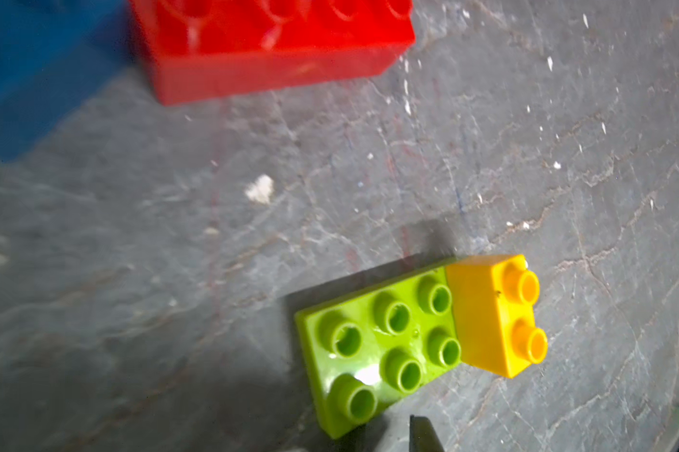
From the camera's view, does putting your hand on the right side of the blue brick at (27, 45) and pushing move the blue brick at (27, 45) toward the yellow brick at (493, 284)? no
Nudge the blue brick at (27, 45) a little rightward in the picture: are the yellow brick at (493, 284) and the blue brick at (27, 45) then closer together or further apart? closer together
Measuring in pixels up from the bottom edge of the photo, is the blue brick at (27, 45) at a greater height than the yellow brick at (493, 284)? yes
